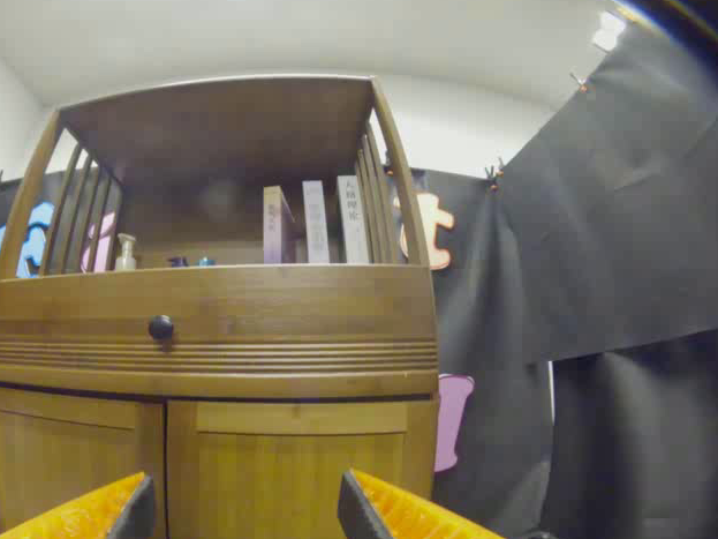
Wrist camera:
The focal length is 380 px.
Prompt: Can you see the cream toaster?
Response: No.

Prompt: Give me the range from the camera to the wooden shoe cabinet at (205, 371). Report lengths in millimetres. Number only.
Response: 298

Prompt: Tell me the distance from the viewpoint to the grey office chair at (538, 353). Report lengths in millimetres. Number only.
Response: Not in view.

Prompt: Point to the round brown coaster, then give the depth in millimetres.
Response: Not in this picture.

